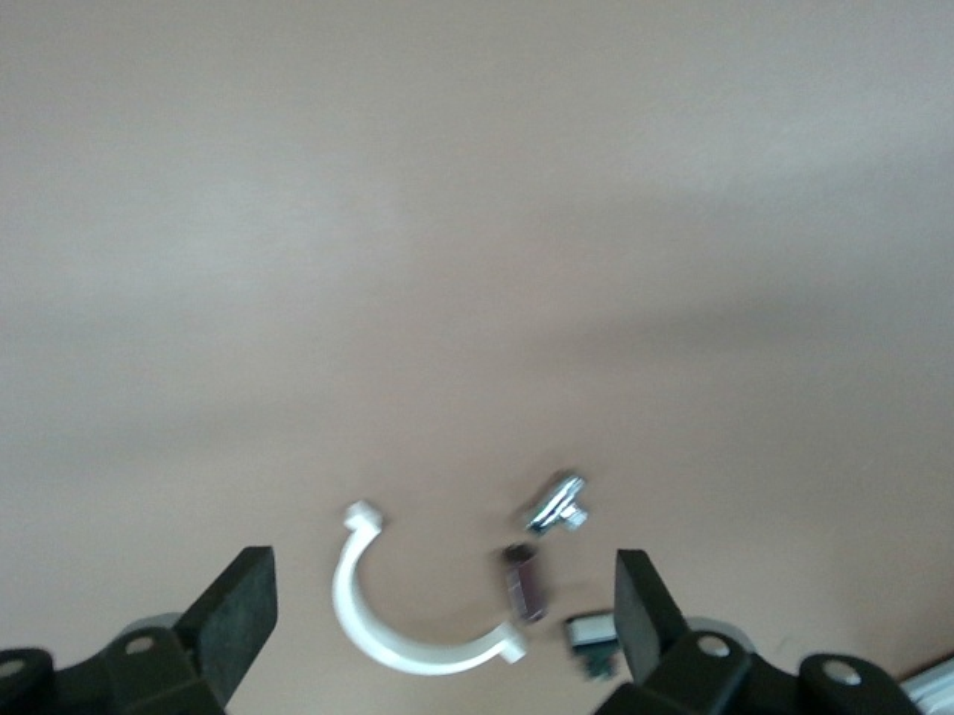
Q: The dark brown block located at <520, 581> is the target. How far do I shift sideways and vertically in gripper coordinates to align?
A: 43 mm right, then 149 mm down
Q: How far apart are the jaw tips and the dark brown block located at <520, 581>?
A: 346 mm
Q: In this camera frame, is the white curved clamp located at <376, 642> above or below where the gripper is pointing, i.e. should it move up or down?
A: down
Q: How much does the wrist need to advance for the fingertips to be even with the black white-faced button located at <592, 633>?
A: 320 mm
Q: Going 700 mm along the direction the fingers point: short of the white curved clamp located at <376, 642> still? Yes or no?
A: no
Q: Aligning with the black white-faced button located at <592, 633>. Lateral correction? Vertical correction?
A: 106 mm right, then 202 mm down
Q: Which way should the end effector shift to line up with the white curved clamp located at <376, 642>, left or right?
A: left
